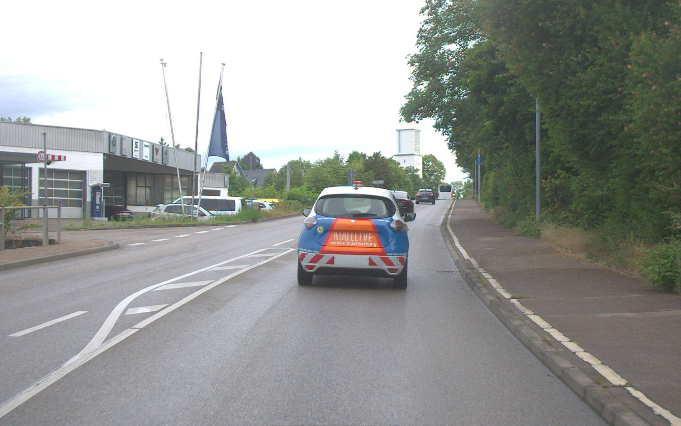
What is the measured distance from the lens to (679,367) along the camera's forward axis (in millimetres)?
9919

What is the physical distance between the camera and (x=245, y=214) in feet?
161

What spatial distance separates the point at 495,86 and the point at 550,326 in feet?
88.5

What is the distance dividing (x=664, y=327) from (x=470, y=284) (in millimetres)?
7674

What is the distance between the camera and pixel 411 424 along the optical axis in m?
8.08

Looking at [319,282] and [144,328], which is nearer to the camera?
[144,328]

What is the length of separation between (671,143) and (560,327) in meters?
6.35

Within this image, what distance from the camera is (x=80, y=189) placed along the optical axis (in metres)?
74.7

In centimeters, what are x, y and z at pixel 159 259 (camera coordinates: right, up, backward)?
(-354, -99, -2407)

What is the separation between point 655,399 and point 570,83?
15.1 meters

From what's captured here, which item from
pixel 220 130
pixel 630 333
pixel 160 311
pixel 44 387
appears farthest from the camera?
pixel 220 130

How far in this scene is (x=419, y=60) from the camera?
1905 inches

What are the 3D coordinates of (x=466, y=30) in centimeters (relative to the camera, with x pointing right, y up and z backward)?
(523, 722, -4952)

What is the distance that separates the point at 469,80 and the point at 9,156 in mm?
26224

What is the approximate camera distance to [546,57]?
22.2 meters

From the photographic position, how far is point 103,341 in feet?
38.8

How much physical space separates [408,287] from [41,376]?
8.93m

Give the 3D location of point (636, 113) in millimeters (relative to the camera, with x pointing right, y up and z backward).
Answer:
(5159, 1638, -20999)

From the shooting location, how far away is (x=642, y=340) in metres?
11.6

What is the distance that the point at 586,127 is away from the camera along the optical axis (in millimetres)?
23114

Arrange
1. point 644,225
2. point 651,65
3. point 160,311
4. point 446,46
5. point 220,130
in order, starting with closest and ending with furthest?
point 160,311, point 651,65, point 644,225, point 446,46, point 220,130

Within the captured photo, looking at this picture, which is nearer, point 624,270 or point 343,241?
point 343,241
